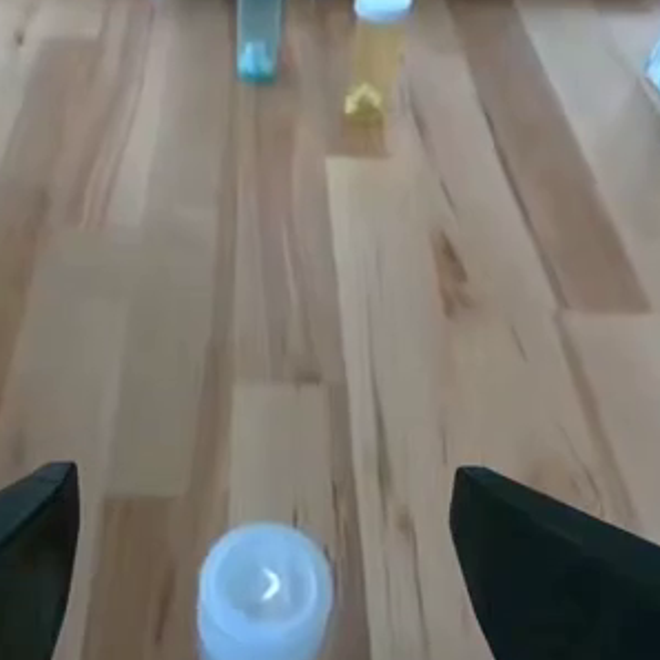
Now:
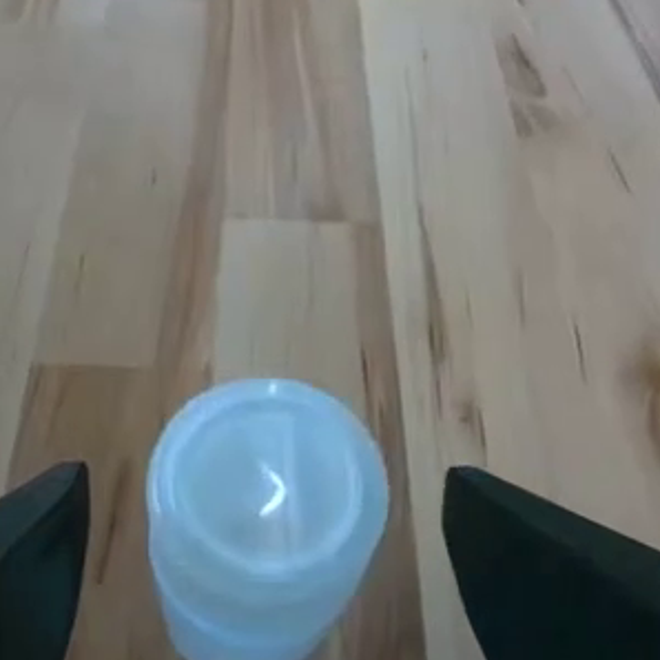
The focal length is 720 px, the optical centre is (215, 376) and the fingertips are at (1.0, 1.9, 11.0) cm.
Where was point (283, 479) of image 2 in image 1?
[278, 577]
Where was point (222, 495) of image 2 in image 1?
[240, 587]
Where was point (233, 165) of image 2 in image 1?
[240, 341]
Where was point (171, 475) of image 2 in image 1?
[213, 577]
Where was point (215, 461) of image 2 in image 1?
[239, 570]
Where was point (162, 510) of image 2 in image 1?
[207, 597]
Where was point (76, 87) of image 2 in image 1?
[124, 279]
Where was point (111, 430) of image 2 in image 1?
[160, 544]
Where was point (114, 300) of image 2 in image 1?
[158, 447]
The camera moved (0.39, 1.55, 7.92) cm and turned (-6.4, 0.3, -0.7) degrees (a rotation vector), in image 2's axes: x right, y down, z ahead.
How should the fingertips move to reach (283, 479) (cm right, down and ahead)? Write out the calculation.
Same point in image 1: (278, 577)
Lens distortion: small, but the shift is too small to rely on once the turn is undone
Estimated depth: about 9.1 cm
Right of the camera = (x - centre x) * depth / focal length = (283 - 215) * 9.1 / 720 = 0.9 cm
Down from the camera = (y - centre y) * depth / focal length = (479 - 376) * 9.1 / 720 = 1.3 cm
Offset = (right, down, depth) - fingertips = (0.9, 1.3, 9.1) - (1.0, 1.9, 11.0) = (-0.1, -0.6, -1.9) cm
Would the fingertips close on that exact spot? maybe
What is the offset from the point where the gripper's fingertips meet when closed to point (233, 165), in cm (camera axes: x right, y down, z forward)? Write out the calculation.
Same point in image 1: (240, 341)
Lens distortion: small
With the camera's turn undone = (240, 341) rotated by (6.4, -0.3, 0.7) degrees = (237, 260)
Shift in y = 260 - 165 = 95 px
Pixels from centre = 260 - 376 = -116 px
Depth = (focal length * move down - pixels from centre * move ahead) / shift = (720 * 1.55 - (-116) * 7.92) / 95 = (1116 - (-918.72)) / 95 = 2034.72 / 95 = 21.4 cm
Right of the camera = (x - centre x) * depth / focal length = (233 - 215) * 21.4 / 720 = 0.5 cm
Down from the camera = (y - centre y) * depth / focal length = (165 - 376) * 21.4 / 720 = -6.3 cm
Offset = (right, down, depth) - fingertips = (0.5, -6.3, 21.4) - (1.0, 1.9, 11.0) = (-0.5, -8.2, 10.4) cm
Would the fingertips close on that exact spot? no
